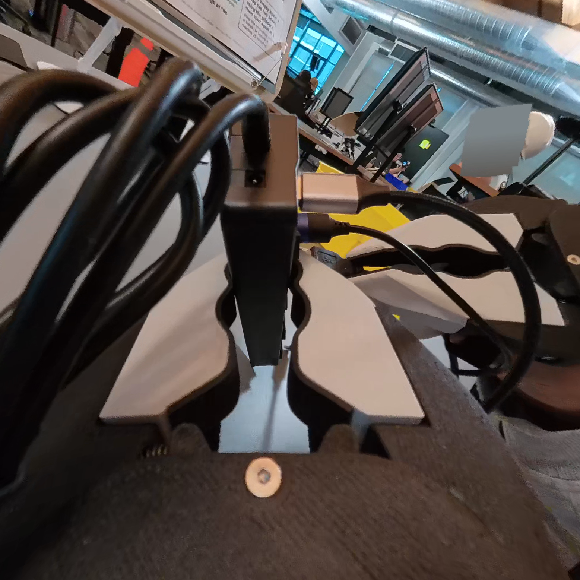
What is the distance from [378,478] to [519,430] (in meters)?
0.237

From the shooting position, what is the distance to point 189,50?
33.1 cm

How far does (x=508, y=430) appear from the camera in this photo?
0.239 m

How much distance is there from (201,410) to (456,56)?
6717 mm

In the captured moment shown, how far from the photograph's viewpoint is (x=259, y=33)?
1.299ft

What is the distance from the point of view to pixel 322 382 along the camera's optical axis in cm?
7.2

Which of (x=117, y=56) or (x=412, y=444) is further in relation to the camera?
(x=117, y=56)

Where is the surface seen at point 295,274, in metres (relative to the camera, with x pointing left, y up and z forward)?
(-0.001, 0.007, 0.122)

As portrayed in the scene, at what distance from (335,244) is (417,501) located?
420mm

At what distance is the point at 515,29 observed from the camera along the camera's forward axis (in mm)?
3761

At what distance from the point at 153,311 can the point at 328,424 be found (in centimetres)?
5.8

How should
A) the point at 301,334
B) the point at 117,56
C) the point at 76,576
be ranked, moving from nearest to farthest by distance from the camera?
the point at 76,576, the point at 301,334, the point at 117,56

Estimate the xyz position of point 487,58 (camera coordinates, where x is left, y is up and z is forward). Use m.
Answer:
(-2.928, 3.477, 4.530)

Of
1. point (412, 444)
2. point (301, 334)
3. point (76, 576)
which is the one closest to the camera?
point (76, 576)

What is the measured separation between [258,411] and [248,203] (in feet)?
0.528

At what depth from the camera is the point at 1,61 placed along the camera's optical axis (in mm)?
319

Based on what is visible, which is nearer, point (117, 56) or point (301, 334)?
point (301, 334)

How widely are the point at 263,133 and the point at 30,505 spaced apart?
0.089 meters

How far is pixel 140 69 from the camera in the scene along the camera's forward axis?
2.414m

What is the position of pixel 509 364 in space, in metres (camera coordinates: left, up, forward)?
(-0.100, -0.034, 0.150)

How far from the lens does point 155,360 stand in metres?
0.074

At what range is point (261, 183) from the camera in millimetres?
79
